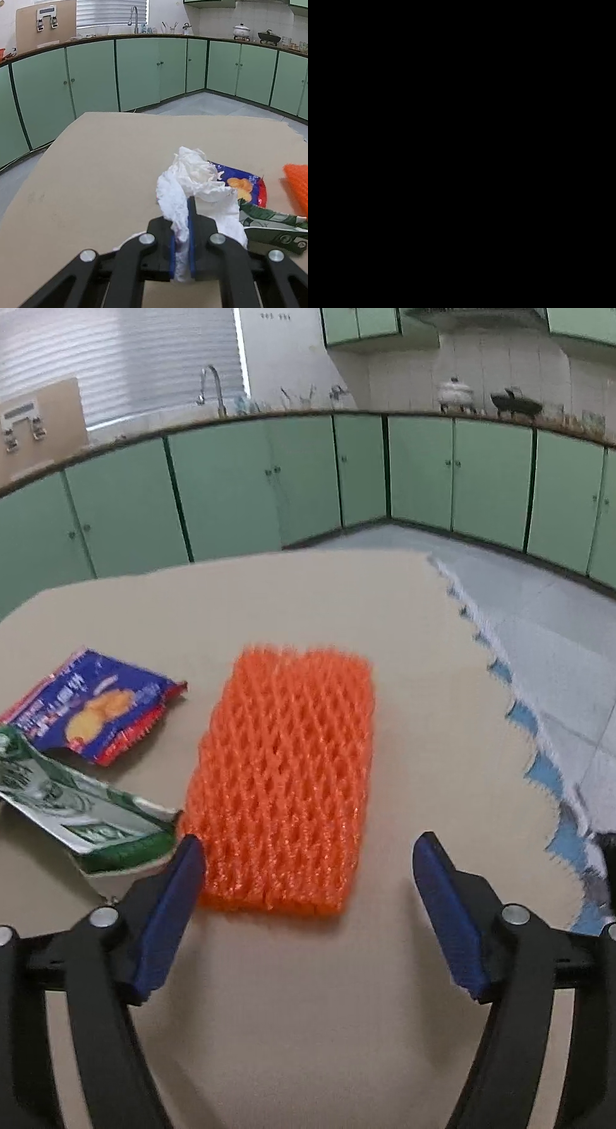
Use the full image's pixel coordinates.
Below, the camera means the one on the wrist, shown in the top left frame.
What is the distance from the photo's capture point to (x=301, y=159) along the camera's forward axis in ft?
0.92

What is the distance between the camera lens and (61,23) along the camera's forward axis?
1167 millimetres

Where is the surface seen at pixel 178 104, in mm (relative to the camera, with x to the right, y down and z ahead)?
(268, -566, 2077)

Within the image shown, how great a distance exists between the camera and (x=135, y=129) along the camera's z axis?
41.2cm

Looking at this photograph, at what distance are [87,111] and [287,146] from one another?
1499mm

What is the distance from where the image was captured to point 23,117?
45.10 inches

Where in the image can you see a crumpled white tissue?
(196,183)

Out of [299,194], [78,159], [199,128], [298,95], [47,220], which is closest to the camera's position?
[299,194]

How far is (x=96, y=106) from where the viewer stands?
155.1cm

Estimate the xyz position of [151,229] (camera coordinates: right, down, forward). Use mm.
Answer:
(-2, 37, 88)

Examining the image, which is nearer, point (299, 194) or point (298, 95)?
point (299, 194)

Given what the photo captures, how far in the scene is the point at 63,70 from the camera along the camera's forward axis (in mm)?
1220

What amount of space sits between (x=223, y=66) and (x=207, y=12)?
1.23 metres

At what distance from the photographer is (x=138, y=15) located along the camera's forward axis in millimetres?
1889

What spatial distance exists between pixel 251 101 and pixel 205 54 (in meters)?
0.88

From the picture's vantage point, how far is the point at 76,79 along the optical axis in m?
1.33

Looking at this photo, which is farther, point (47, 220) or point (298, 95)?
point (298, 95)

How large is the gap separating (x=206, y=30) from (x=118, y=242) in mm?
3305
